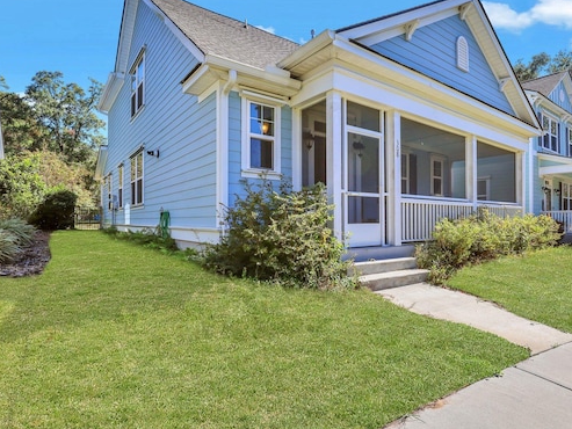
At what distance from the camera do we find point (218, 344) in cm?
317

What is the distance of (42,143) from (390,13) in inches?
1322

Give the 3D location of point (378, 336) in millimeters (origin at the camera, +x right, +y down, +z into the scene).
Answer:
(889, 1165, 3431)

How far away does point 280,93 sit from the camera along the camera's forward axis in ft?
22.0

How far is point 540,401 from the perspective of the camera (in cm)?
241

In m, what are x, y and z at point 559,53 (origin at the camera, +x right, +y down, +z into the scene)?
(23.14, -13.58, 29.45)

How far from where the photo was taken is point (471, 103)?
7947 millimetres

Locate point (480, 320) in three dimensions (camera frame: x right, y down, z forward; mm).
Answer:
(2277, 1239, 4120)

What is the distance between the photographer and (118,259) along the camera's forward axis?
686 centimetres

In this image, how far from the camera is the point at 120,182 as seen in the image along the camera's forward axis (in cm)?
1468

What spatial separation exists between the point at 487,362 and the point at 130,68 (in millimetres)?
13607

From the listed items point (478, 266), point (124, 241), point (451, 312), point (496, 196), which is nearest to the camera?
point (451, 312)

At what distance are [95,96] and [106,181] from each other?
21057mm

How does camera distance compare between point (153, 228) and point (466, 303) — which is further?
point (153, 228)

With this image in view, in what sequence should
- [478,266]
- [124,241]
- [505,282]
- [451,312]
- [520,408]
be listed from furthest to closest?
[124,241] > [478,266] > [505,282] > [451,312] > [520,408]

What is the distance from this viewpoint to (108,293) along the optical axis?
444 centimetres

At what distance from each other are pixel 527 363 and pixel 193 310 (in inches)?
124

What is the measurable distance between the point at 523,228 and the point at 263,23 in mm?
9876

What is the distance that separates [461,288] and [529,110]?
25.6 ft

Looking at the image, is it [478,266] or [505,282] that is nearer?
[505,282]

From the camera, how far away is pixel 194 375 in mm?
2680

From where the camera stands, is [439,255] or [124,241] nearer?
[439,255]

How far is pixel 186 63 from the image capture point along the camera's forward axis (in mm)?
7807
